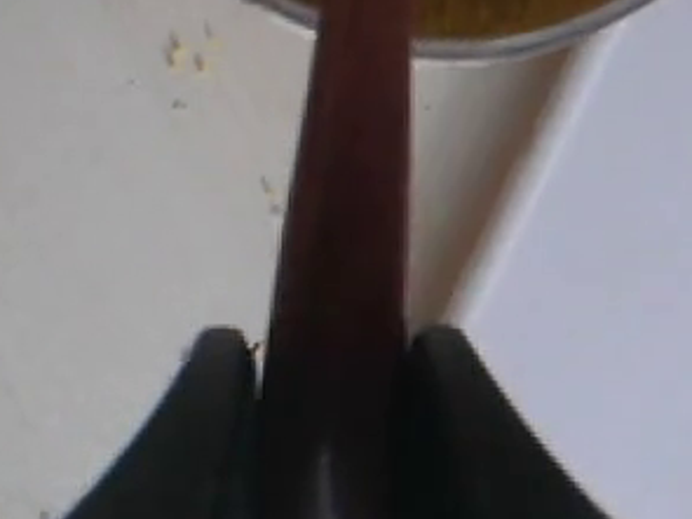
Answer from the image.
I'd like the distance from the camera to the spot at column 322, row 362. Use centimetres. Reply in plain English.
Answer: Somewhere near 10.7 cm.
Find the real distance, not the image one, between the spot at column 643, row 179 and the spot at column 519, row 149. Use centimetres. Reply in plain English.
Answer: Best guess: 4.7 cm.
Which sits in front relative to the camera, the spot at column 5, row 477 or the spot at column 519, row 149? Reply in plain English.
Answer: I'd say the spot at column 5, row 477.
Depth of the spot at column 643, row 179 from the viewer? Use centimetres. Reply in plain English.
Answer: I'd say 27.4 cm.
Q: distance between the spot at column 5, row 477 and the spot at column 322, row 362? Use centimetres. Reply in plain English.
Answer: roughly 11.7 cm
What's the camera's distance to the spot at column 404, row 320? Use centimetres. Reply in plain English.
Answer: That's 11.2 cm.
